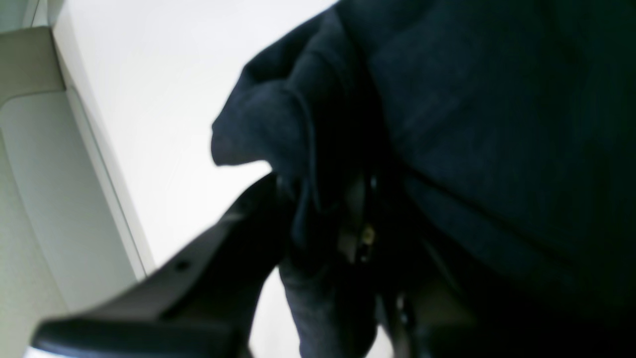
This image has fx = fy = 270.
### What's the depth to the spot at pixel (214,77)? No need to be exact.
about 16 centimetres

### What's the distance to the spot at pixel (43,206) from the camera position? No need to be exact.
about 40 centimetres

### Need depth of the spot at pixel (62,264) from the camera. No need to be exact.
about 41 centimetres

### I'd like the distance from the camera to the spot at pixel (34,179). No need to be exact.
about 39 centimetres

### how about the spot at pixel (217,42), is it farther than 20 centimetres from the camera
no

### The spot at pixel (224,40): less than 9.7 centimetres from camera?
no

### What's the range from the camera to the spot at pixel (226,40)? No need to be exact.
about 15 centimetres

